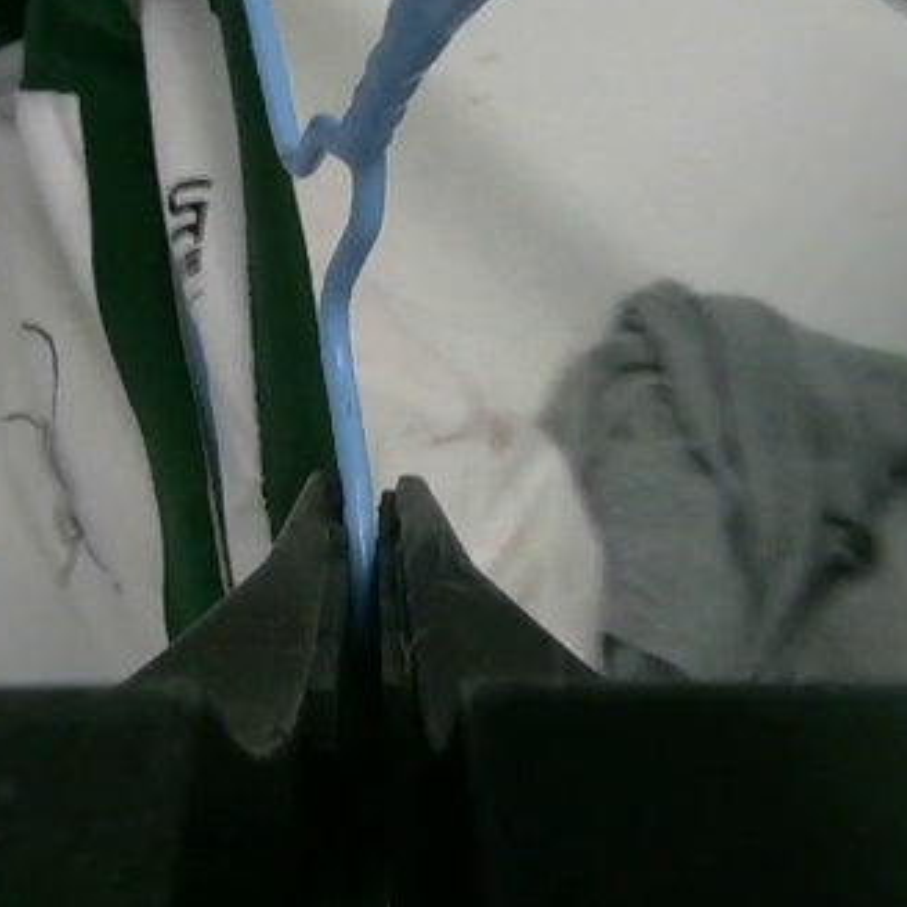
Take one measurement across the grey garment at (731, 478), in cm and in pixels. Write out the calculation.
True span ≈ 14.5 cm
Edge pixels: (576, 364), (857, 571)
Span in pixels = sqrt((857 - 576)^2 + (571 - 364)^2) = 349 px
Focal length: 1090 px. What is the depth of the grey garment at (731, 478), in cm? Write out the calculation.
Depth = focal length * true span / span in pixels = 1090 * 14.5 / 349 = 45.3 cm
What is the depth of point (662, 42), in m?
0.579
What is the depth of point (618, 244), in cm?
53.3
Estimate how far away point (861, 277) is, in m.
0.536
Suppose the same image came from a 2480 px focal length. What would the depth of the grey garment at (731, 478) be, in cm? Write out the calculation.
Depth = focal length * true span / span in pixels = 2480 * 14.5 / 349 = 103.0 cm
